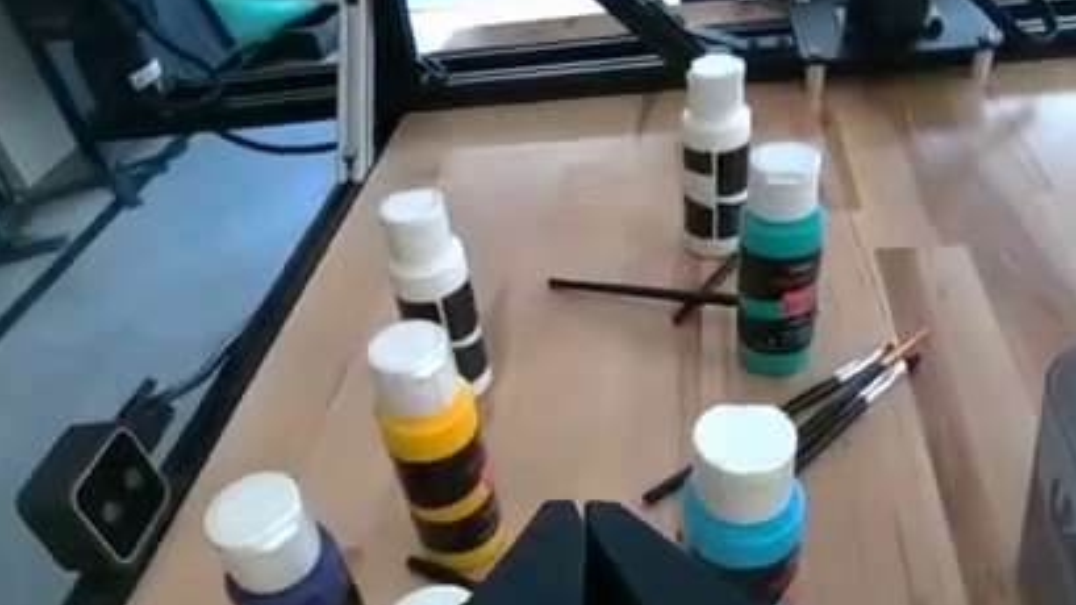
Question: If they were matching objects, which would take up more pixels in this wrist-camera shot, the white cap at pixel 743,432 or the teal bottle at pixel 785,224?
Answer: the white cap

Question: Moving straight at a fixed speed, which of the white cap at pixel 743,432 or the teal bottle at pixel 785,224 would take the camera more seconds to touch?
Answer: the teal bottle

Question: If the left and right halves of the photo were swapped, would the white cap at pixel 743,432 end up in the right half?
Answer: no

